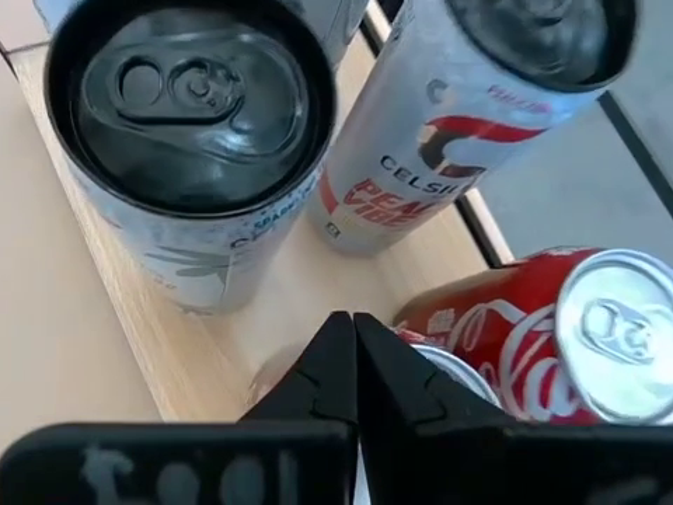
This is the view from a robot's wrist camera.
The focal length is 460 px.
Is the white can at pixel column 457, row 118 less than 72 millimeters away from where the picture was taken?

no

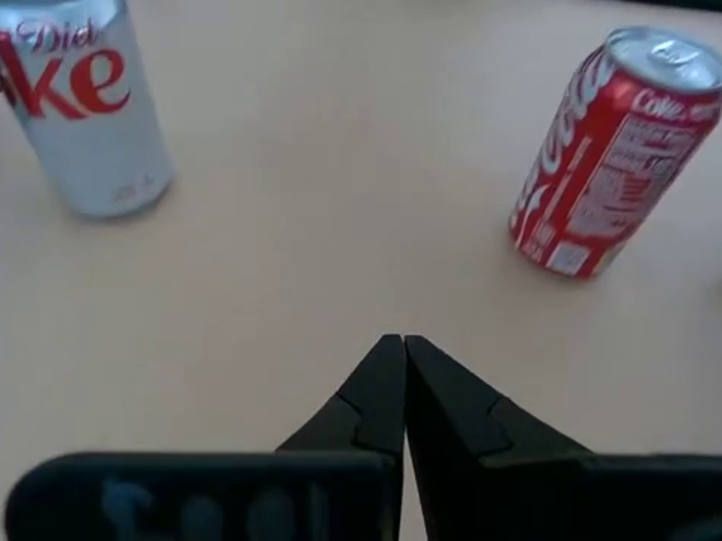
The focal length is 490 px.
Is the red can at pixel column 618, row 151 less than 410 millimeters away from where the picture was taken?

yes

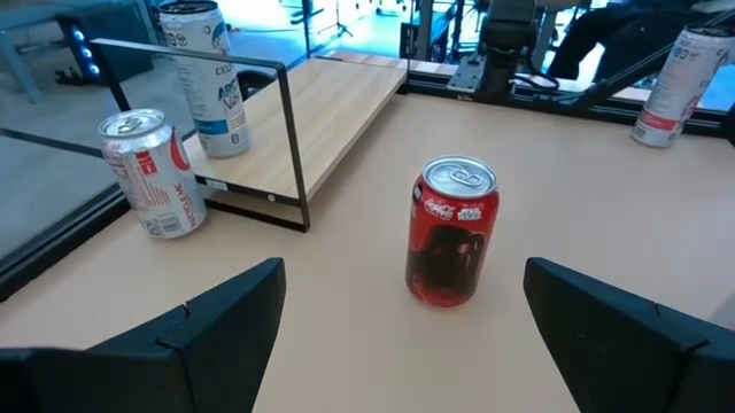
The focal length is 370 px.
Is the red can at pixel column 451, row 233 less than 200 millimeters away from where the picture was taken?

no

